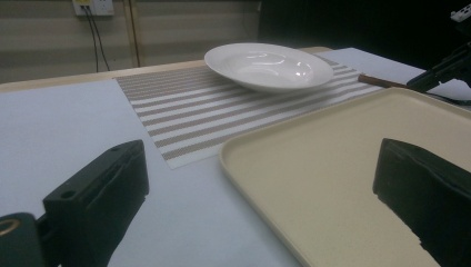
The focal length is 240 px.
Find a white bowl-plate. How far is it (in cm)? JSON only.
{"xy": [276, 69], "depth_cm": 45.4}
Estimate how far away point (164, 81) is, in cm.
38.5
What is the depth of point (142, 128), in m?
0.28
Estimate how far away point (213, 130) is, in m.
0.28
